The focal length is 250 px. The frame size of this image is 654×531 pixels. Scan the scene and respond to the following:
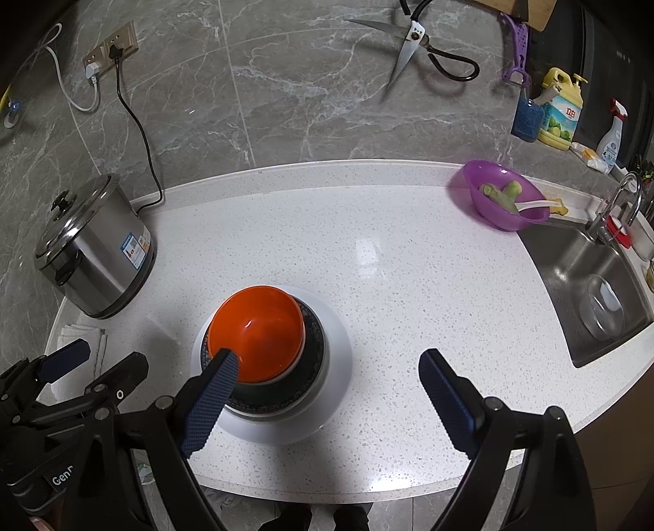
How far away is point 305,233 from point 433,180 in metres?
0.32

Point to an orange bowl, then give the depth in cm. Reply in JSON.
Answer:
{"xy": [258, 331], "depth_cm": 27.2}

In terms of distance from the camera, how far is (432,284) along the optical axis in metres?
0.36

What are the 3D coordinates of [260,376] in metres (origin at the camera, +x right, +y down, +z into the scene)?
(-0.064, 0.095, 0.227)

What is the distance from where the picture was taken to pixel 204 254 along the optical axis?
0.43 m

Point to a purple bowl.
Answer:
(505, 194)

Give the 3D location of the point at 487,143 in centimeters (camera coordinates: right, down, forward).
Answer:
(35.9, -30.6, 41.0)

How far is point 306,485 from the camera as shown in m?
0.21

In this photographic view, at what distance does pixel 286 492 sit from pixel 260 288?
24.0cm

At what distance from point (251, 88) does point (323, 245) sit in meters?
0.33

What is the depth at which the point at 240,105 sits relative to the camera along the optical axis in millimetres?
366

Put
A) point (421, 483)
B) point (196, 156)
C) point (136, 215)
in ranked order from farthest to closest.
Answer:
point (196, 156), point (136, 215), point (421, 483)

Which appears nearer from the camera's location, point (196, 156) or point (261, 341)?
point (261, 341)

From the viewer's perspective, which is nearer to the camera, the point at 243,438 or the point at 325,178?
the point at 243,438

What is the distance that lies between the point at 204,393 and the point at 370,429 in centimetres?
23.2

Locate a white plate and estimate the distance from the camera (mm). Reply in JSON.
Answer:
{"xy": [339, 351], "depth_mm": 305}

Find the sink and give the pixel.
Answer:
(589,290)

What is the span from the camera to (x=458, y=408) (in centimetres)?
7.1

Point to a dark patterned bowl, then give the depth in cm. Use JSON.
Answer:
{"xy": [311, 347], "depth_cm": 26.4}

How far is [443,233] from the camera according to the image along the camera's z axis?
418 millimetres

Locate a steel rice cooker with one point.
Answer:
(94, 249)

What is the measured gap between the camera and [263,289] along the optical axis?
10.45 inches

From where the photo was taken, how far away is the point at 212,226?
0.47 m
